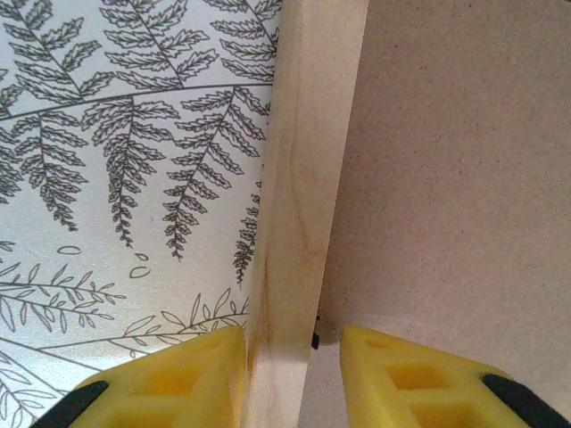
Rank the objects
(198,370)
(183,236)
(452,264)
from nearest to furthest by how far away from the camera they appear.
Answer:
(198,370) → (183,236) → (452,264)

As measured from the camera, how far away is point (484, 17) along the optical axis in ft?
0.31

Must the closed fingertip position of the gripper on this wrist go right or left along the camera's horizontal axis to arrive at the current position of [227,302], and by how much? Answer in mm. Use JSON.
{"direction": "left", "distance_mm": 19}

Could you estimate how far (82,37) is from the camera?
0.07m

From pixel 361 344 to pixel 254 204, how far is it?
0.04 meters

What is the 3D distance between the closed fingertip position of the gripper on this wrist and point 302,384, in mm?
14

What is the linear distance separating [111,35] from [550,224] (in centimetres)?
14.4

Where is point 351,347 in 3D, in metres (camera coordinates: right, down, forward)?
(0.015, 0.032, 0.082)

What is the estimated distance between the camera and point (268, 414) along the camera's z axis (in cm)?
9.9

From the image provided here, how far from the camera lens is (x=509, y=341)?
5.17 inches

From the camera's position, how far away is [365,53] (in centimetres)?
8.8

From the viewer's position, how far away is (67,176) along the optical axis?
0.08 metres

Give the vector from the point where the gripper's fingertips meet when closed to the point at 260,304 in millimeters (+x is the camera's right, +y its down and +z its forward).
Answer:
(-9, -11, -4)

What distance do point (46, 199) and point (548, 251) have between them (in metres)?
0.16

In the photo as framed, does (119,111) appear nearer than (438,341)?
Yes

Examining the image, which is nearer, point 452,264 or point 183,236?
point 183,236

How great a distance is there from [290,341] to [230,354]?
0.073 feet

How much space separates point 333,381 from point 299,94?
0.299 feet

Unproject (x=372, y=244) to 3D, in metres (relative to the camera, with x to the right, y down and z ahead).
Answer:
(0.025, 0.009, 0.103)

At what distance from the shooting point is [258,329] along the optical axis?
0.302 ft

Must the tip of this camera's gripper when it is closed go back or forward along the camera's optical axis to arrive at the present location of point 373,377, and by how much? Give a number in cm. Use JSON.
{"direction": "back", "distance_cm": 2.8}

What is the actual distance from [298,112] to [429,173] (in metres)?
0.05

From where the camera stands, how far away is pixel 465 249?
0.372 feet

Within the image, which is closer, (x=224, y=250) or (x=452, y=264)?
(x=224, y=250)

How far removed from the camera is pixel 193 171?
0.09 metres

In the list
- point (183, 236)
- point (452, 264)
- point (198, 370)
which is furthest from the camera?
point (452, 264)

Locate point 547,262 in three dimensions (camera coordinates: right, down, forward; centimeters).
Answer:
(9.4, 1.7, 12.5)
